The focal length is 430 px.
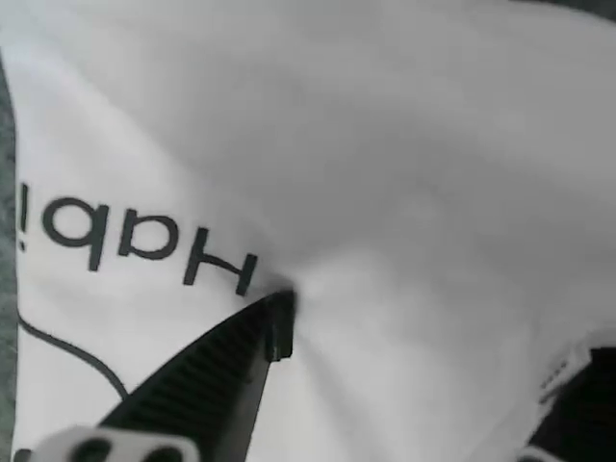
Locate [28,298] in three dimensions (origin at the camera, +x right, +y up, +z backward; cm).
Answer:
(-8.6, -2.0, -13.0)

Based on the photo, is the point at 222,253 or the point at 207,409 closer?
the point at 207,409

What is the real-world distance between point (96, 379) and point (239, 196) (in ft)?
0.25

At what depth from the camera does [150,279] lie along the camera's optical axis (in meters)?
0.13

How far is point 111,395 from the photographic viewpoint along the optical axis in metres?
0.14

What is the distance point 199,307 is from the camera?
0.432ft

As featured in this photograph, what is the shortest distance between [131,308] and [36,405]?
0.05 metres

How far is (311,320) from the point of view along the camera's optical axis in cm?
13.1

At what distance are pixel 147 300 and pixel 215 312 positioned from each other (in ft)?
0.07

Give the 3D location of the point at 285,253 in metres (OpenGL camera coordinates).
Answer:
(-0.009, -0.006, -0.127)

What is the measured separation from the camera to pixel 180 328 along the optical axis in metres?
0.13

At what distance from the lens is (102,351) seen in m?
0.14

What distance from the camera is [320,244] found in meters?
0.12

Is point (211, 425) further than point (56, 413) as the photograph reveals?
No

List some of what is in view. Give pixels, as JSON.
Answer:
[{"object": "white shirt", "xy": [384, 144]}]

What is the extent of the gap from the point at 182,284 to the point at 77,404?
5.6 cm

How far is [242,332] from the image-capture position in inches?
4.30

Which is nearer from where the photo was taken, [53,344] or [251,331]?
[251,331]
